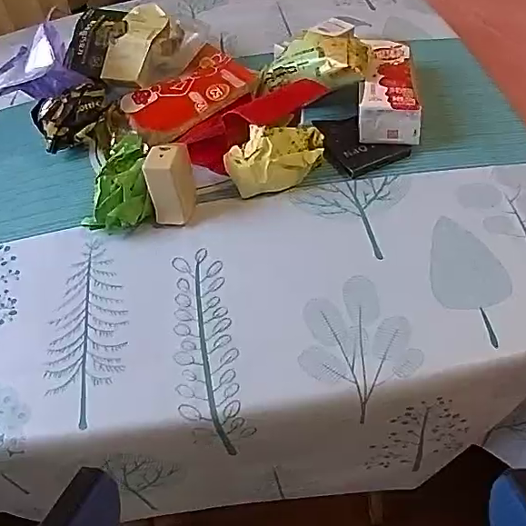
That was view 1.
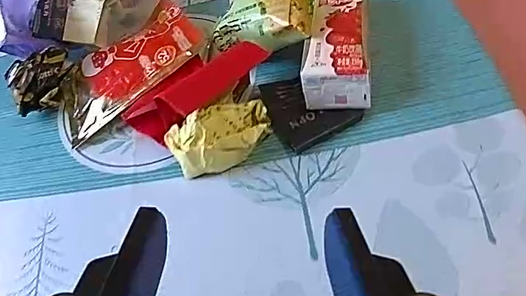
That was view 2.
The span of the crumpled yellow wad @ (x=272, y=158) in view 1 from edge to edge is 0.06 m.
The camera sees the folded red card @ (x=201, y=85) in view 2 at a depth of 0.37 m.
